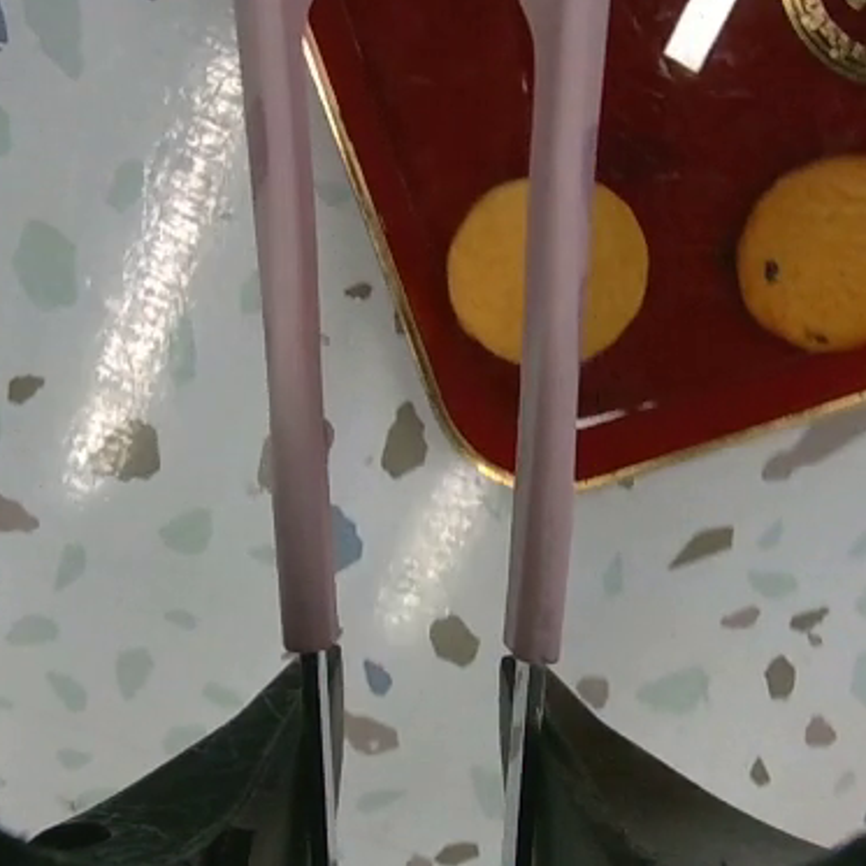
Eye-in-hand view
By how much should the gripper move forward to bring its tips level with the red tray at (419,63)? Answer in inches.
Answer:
4.6
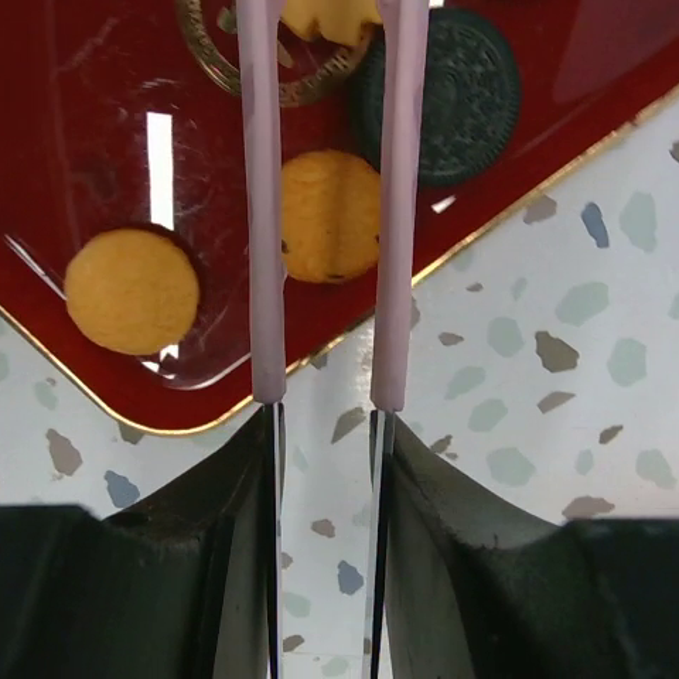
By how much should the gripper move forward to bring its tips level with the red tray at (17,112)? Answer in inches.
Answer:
3.0
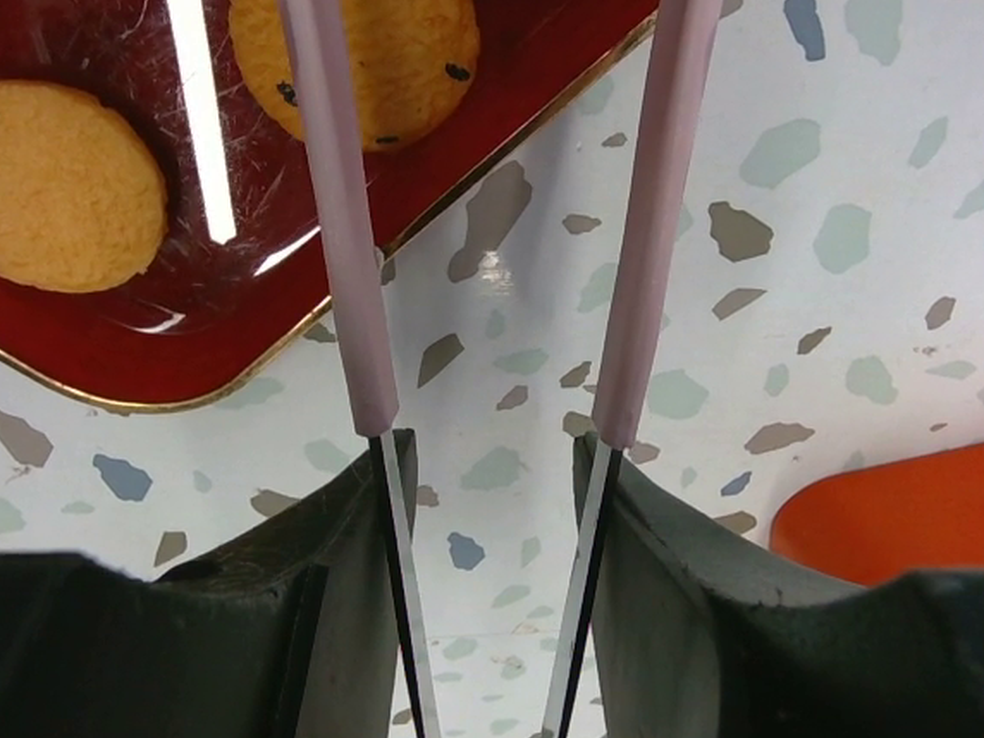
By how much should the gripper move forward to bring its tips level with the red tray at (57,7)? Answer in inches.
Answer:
1.5
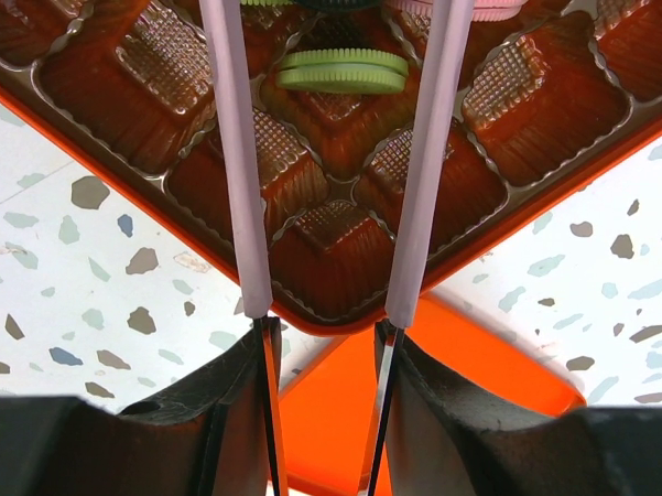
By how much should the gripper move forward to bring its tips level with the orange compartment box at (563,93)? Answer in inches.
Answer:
2.6
